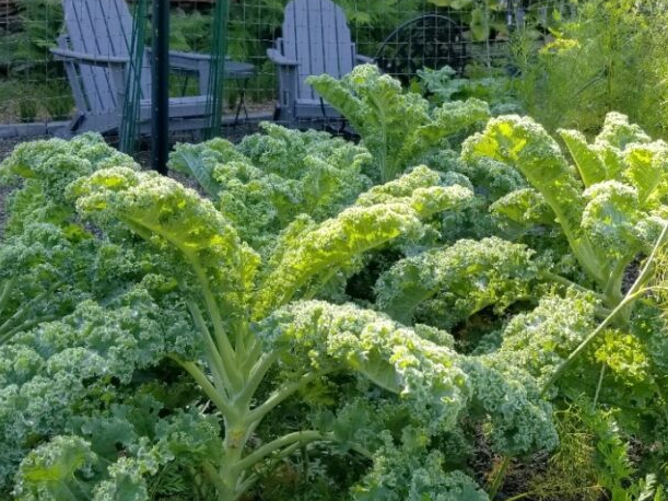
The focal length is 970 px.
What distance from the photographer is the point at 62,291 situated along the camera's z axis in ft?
7.37

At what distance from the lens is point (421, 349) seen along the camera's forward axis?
169cm

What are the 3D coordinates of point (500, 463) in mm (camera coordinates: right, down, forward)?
(402, 513, 2341)

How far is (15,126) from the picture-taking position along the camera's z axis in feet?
21.2

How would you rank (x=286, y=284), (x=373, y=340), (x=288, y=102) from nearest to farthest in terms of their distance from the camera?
(x=373, y=340) → (x=286, y=284) → (x=288, y=102)

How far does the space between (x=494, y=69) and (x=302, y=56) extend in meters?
1.74

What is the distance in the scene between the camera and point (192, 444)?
1793 mm

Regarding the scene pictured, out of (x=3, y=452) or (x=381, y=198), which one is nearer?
(x=3, y=452)

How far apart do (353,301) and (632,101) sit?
2262mm

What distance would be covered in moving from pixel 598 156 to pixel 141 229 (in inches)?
54.7

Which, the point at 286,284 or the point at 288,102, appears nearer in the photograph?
the point at 286,284

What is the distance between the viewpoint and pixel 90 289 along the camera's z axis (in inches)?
87.2

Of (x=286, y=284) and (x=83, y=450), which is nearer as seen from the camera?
(x=83, y=450)

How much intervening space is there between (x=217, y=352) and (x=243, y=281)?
17 cm

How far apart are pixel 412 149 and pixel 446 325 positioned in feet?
3.00

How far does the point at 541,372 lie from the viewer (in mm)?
2116

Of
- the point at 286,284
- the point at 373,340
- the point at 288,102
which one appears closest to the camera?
the point at 373,340

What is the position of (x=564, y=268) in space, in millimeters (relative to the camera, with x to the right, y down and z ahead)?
(650, 51, 2701)

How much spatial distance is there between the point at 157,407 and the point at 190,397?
0.25m

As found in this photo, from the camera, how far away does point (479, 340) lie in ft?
8.51

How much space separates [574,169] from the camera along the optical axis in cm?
335

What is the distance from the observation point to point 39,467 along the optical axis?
1645mm

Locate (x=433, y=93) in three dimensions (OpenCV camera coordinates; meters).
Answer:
(0.48, -0.76, 4.62)
